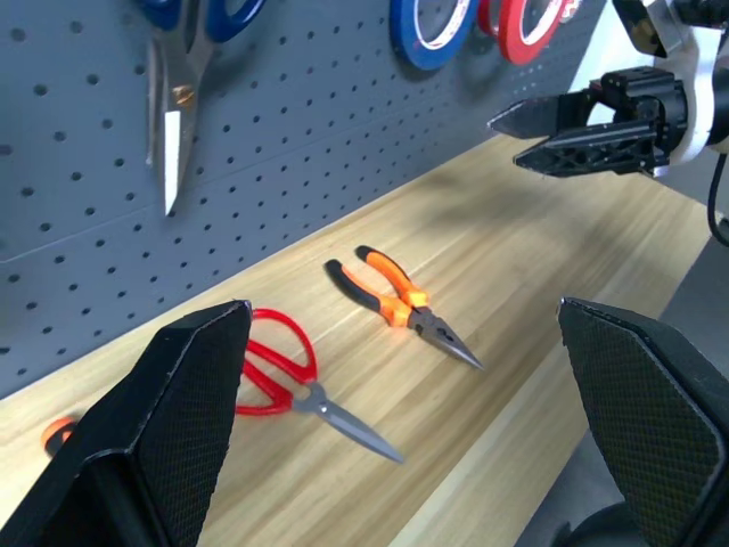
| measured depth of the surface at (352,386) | 32.7 cm |
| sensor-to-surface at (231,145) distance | 30.9 cm |
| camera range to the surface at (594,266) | 44.6 cm |
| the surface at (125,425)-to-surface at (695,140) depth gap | 19.1 cm |
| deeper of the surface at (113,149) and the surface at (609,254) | The surface at (609,254) |
